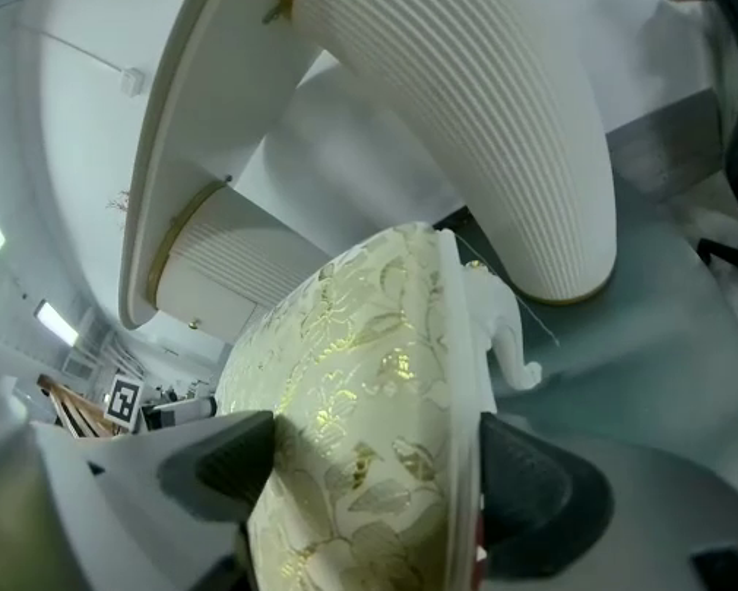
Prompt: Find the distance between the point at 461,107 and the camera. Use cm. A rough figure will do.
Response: 20 cm.

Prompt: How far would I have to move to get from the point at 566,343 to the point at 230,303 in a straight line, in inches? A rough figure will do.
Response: 31 in.

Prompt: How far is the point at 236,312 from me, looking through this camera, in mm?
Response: 479 mm.

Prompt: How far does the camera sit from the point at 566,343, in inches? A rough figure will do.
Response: 15 in.

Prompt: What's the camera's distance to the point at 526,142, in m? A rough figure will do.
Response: 0.20 m.

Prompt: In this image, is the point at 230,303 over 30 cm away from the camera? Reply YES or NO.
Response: YES.

